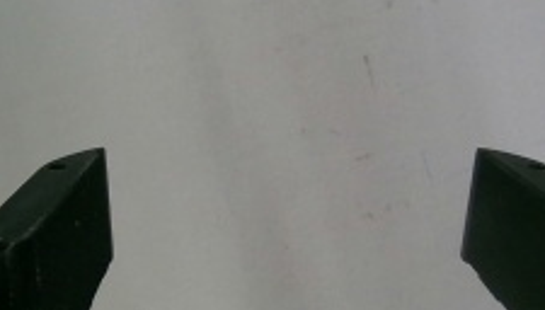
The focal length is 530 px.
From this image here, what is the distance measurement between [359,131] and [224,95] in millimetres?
64

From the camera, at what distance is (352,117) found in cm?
24.3

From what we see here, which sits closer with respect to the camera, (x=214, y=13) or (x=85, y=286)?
(x=85, y=286)

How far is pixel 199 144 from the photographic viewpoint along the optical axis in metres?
0.235

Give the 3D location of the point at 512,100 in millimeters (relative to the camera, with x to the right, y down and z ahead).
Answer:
(112, -26, 254)

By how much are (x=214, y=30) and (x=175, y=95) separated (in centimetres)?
3.4

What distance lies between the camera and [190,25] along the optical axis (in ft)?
0.761

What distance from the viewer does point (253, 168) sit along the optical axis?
0.238 meters

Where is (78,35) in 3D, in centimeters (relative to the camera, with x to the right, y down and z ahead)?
(-8.5, -5.3, 22.6)

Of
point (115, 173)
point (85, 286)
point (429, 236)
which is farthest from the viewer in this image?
point (429, 236)

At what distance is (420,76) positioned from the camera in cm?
24.7

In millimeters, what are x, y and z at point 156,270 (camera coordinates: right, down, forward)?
(-53, 52, 234)

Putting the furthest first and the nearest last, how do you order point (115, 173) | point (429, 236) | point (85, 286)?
point (429, 236) > point (115, 173) > point (85, 286)

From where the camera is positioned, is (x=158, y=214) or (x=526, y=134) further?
(x=526, y=134)

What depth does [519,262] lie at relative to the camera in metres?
0.092

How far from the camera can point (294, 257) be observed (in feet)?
0.796

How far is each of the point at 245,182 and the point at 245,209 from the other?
0.48 inches

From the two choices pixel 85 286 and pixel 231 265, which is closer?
pixel 85 286

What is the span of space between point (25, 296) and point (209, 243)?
0.170 metres

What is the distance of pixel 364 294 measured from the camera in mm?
248

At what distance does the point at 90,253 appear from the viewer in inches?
3.59

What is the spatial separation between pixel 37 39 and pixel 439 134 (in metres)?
0.186

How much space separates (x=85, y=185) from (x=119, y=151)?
0.145 metres
